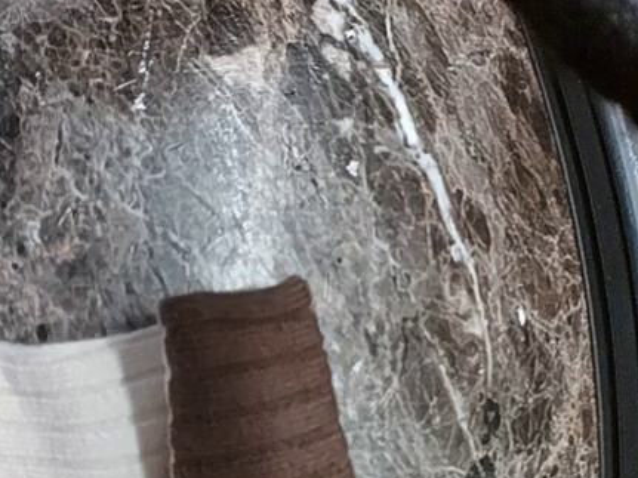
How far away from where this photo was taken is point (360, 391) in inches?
4.43

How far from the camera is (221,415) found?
71mm

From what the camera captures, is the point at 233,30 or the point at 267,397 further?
the point at 233,30

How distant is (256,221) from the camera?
109 mm

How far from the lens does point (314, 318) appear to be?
0.272ft

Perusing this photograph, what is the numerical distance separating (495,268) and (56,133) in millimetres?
121

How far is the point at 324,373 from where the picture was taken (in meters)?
0.080

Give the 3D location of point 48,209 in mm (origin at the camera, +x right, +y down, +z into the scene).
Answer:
(-51, -6, 87)

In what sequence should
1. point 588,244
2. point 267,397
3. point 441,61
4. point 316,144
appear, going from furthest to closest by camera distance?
point 588,244, point 441,61, point 316,144, point 267,397

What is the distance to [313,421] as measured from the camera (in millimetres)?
75

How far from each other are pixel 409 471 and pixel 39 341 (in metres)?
0.090

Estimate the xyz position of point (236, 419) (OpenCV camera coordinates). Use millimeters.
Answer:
(-12, 26, 71)

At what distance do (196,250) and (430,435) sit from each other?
74 mm

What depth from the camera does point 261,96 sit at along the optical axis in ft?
0.382

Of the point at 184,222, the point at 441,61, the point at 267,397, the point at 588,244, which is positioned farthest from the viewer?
the point at 588,244

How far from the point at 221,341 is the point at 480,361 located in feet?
0.284

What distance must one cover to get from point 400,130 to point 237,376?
0.289 feet

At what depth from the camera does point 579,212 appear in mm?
178

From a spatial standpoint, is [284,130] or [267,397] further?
[284,130]

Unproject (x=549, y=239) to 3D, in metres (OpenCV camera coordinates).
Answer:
(0.079, -0.001, 0.163)

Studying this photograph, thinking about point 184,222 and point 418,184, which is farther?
point 418,184

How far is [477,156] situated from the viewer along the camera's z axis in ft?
0.497

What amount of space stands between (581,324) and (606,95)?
0.397 feet
